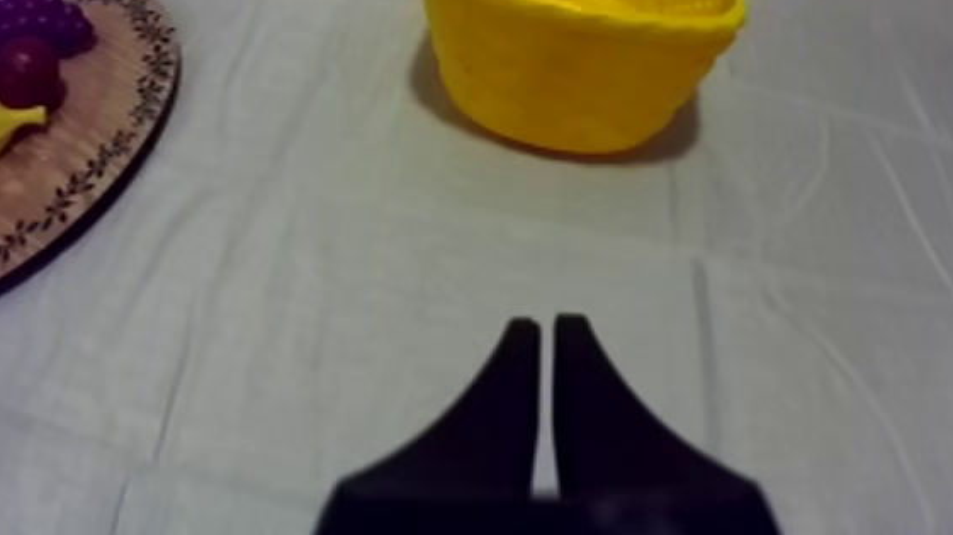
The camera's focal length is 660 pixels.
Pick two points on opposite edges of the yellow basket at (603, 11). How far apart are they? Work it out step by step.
Real size ≈ 15.9 cm
Edge pixels: (430, 24), (741, 24)
Apparent size = 741 - 430 = 311 px
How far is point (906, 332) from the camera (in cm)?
34.9
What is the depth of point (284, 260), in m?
0.291
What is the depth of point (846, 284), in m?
0.363
